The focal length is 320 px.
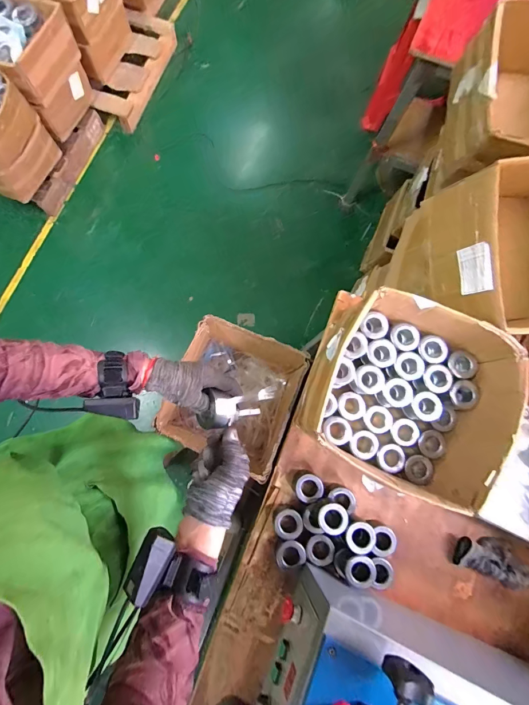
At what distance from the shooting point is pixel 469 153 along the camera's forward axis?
768 mm

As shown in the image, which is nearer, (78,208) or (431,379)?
(431,379)

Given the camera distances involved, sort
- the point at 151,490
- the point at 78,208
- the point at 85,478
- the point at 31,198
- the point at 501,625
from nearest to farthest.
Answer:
the point at 85,478
the point at 151,490
the point at 501,625
the point at 31,198
the point at 78,208

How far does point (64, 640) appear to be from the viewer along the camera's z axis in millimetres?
219

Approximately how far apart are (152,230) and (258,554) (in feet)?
4.584

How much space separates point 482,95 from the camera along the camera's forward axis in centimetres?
71.4

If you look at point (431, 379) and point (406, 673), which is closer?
point (406, 673)

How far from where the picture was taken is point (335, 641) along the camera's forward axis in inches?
21.54

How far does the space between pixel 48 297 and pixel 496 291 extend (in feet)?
5.182

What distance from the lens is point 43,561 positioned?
0.237 metres

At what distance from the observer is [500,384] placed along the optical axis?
68.5 cm

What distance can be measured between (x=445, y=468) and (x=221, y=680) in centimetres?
64.2

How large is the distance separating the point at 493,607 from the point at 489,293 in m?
0.642

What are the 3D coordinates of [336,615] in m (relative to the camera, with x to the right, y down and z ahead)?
(0.110, 0.429, 0.553)

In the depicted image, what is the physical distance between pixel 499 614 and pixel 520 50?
1.265 m

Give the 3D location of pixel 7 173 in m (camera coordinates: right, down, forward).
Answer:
(-1.035, -0.724, 1.128)

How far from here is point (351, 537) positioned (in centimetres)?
68.0

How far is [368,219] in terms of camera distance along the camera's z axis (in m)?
1.505

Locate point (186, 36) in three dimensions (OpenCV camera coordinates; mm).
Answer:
(-431, -1701, 1612)

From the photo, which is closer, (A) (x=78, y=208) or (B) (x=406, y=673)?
(B) (x=406, y=673)

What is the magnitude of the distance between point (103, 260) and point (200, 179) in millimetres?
620

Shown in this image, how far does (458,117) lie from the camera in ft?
2.617

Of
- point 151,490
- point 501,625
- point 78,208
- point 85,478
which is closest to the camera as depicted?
point 85,478
